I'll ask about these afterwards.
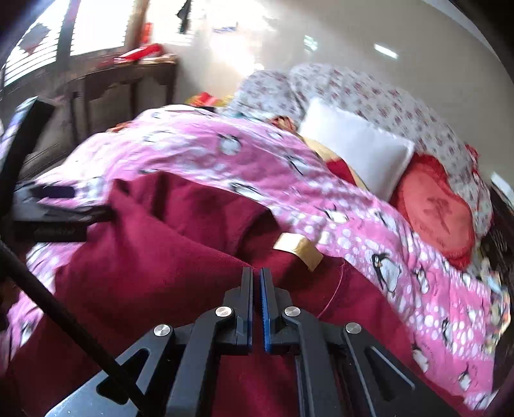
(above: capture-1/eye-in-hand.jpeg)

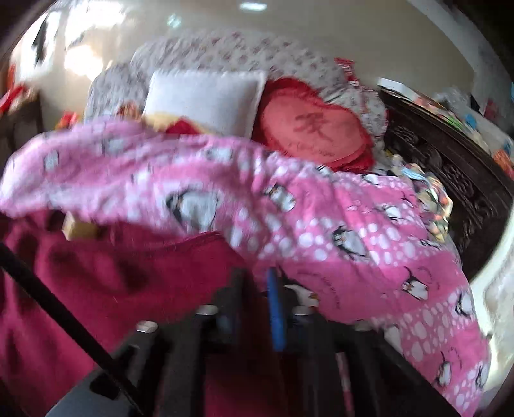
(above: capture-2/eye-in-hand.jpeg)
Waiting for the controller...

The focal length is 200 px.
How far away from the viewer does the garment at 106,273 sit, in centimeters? Roughly 10.6 centimeters.
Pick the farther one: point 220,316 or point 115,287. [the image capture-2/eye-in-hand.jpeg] Point 115,287.
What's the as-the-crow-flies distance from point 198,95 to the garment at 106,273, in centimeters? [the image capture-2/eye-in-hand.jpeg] Roughly 57.3 centimeters.
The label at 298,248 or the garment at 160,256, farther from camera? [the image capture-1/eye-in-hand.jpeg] The label.
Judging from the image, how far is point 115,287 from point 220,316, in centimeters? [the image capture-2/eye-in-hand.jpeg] Roughly 8.4 centimeters.
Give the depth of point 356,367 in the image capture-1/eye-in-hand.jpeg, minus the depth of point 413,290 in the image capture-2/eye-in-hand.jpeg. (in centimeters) -13.7 centimeters.
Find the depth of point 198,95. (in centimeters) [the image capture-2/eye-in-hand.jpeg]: Roughly 49.4 centimeters.
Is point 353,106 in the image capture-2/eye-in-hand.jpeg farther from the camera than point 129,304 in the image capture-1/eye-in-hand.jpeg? Yes.
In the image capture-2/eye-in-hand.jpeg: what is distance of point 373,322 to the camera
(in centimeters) Roughly 13.8 centimeters.
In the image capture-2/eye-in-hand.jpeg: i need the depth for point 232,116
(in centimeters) Roughly 52.5 centimeters.
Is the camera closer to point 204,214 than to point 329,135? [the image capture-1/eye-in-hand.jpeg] Yes.
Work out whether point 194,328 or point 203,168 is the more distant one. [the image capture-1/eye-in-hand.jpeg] Point 203,168.
